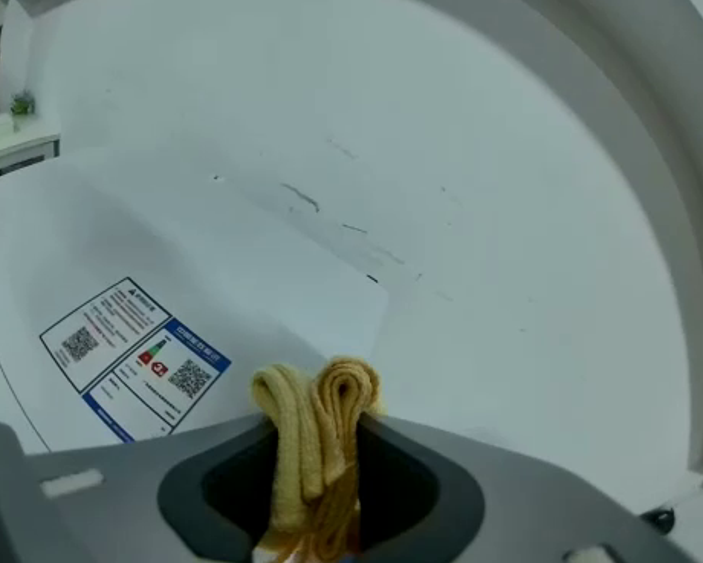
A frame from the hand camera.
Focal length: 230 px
**Question:** For this image, is the camera closer to pixel (364, 245) or not, when compared with pixel (359, 419)?
**Answer:** No.

**Question:** distance pixel (364, 245) and pixel (359, 419)
[inches]
**Answer:** ~12.5 inches

**Question:** How far from the camera would you say pixel (422, 441) is (inches)?
**Answer:** About 2.7 inches from the camera.

**Question:** Identify the one closer to the camera: pixel (492, 283) or pixel (311, 389).
**Answer:** Pixel (311, 389) is in front.

**Question:** closer one? pixel (395, 430) / pixel (515, 433)
**Answer:** Pixel (395, 430), by the look of it.

**Question:** Now find how far pixel (311, 389) is from pixel (395, 430). [inches]
**Answer:** ~1.5 inches

**Question:** Distance between pixel (515, 433) and pixel (422, 441) please
[inches]
**Answer:** I'd say 27.2 inches.

